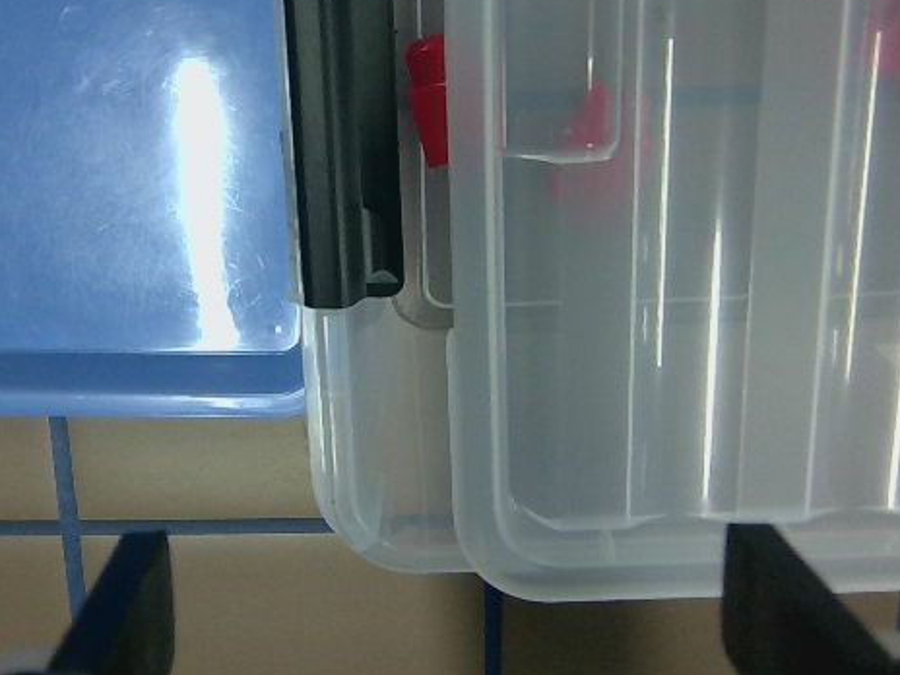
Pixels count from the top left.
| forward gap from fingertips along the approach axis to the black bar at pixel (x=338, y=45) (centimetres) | 11.9 |
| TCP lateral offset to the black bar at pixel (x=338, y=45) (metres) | left by 0.023 |
